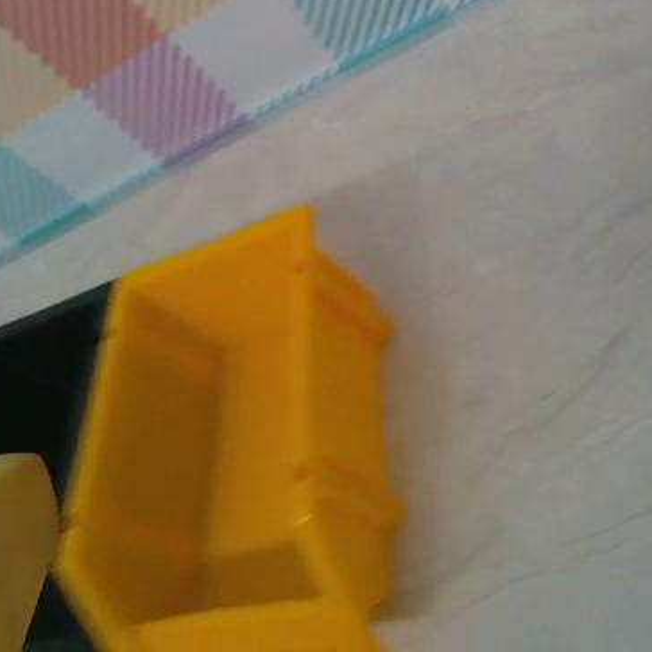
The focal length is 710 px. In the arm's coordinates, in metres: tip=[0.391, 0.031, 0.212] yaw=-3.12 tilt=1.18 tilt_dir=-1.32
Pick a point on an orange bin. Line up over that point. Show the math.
Orange bin: at (233, 509)
Spot straight below the gripper: right of the picture
Offset right in the picture ≈ -0.189 m
Offset up in the picture ≈ 0.072 m
Picture right, in the arm's axes = (cos(yaw), sin(yaw)) = (cos(-3.12), sin(-3.12)) = (-1.000, -0.022)
Picture up, in the arm's axes = (-sin(yaw), cos(yaw)) = (0.022, -1.000)
Move = offset right · picture right + offset up · picture up = -0.189 · (-1.000, -0.022) + 0.072 · (0.022, -1.000) = (0.191, -0.068) m
Goal = tip + move = (0.391, 0.031) + (0.191, -0.068) = (0.582, -0.037) m
Distance to move = √(0.191² + (-0.068)²) = 0.203 m
Lined up to begin with (within 0.02 m)? 0.203 ≥ 0.02, so no
